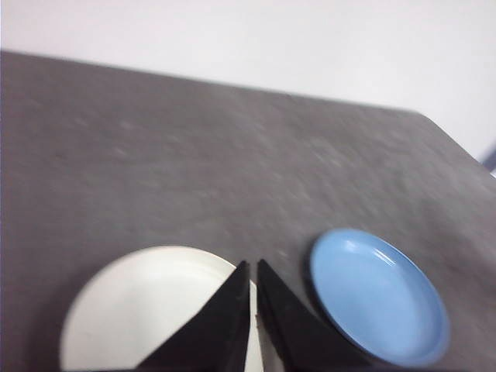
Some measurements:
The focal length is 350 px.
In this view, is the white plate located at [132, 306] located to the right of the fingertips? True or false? false
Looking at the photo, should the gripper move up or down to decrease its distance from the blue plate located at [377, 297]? down
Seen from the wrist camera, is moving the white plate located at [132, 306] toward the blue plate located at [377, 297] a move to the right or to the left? right
